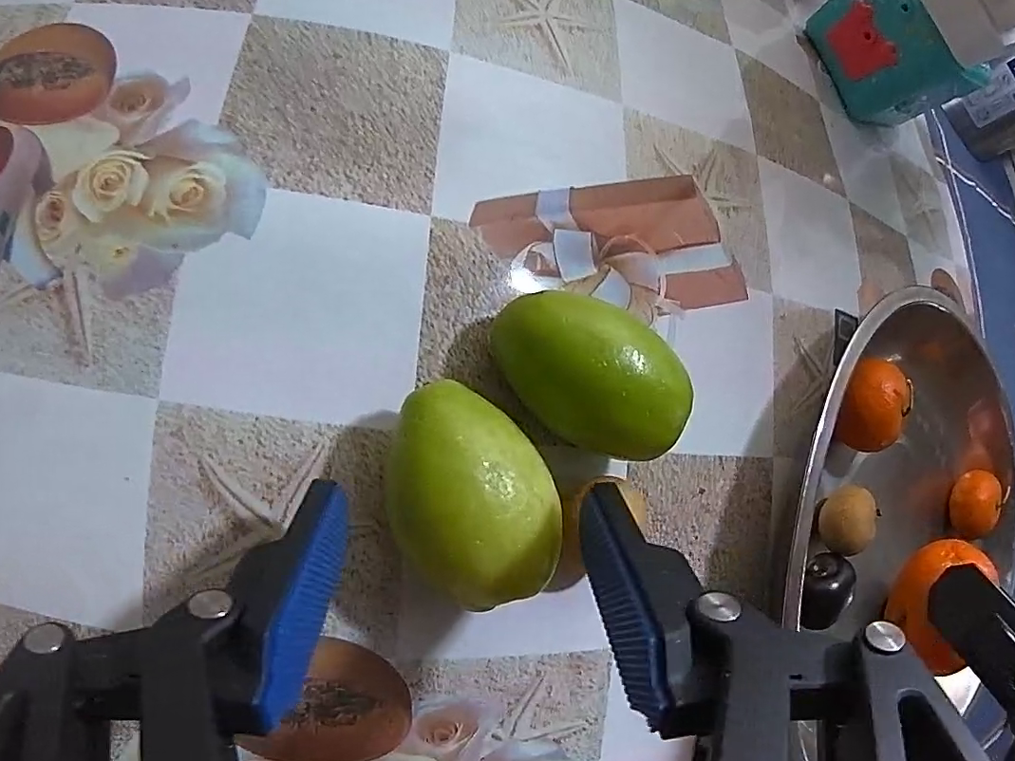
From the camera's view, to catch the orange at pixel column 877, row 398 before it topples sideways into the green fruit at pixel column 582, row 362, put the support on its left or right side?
left

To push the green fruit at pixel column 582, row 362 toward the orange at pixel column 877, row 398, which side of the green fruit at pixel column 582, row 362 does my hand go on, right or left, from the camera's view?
left

